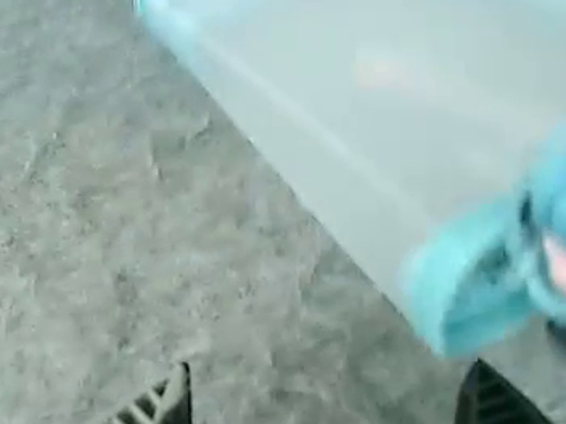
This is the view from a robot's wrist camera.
What's the camera depth reading for the pouch near 447,81? Reply in plain English. The pouch near 447,81 has a depth from the camera of 24.9 centimeters.
How far away does the spot at pixel 4,248 sit from the point where this was shot? Reply in plain English. In this image, the depth of the spot at pixel 4,248 is roughly 25.3 centimeters.
Depth-wise, the spot at pixel 161,254 or the spot at pixel 7,8: which comes first? Reply in plain English. Between the spot at pixel 161,254 and the spot at pixel 7,8, the one more in the foreground is the spot at pixel 161,254.
